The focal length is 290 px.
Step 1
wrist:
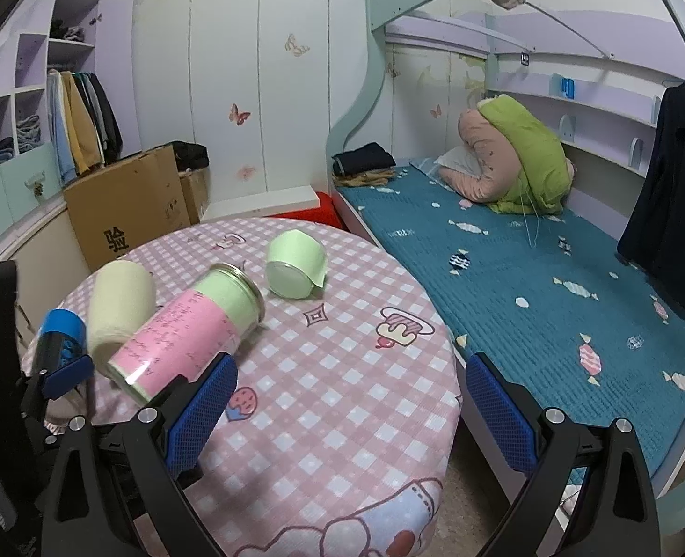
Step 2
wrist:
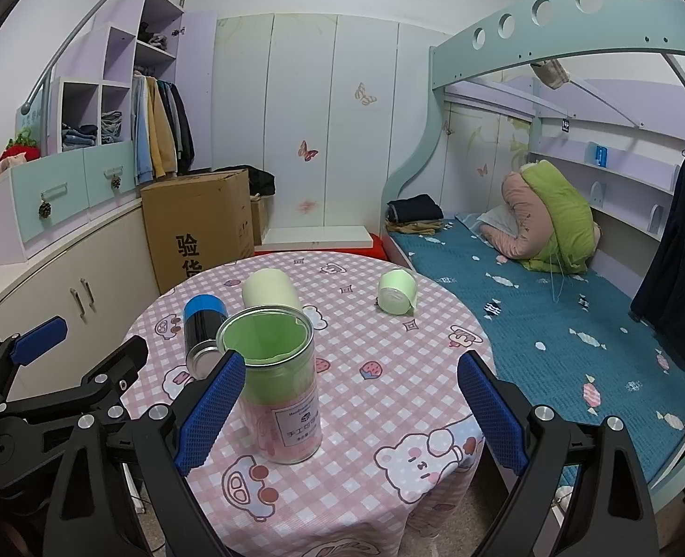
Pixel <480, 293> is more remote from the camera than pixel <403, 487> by eighty-six centimetres.
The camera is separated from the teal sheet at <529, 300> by one hundred centimetres.
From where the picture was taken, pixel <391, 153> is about one hundred seventy centimetres away.
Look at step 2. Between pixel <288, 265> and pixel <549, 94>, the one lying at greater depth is pixel <549, 94>.
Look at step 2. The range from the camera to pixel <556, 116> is one hundred thirty-four centimetres.
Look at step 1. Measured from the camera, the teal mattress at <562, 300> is sixty-five centimetres away.
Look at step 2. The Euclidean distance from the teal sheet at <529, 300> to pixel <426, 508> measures ninety-eight centimetres.
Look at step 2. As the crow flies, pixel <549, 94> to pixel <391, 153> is one hundred thirty-two centimetres.
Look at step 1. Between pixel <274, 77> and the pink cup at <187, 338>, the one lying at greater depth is pixel <274, 77>.
